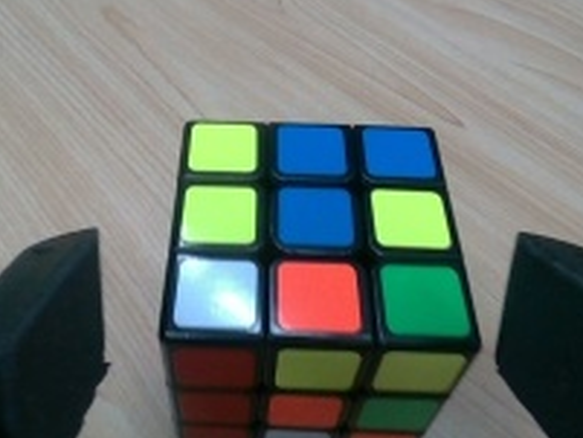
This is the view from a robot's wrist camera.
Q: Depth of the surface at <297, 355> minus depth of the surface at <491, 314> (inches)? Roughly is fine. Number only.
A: -3
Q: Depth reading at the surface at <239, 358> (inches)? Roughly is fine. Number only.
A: 4
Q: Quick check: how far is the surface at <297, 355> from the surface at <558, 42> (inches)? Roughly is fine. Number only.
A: 8
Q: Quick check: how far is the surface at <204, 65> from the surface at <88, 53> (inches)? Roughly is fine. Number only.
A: 2
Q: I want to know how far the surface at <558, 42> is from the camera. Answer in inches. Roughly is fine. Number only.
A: 11
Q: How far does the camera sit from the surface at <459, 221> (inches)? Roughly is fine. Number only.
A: 8
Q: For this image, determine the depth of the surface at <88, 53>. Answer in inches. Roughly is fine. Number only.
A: 10
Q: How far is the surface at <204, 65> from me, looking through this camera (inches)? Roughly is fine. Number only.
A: 10
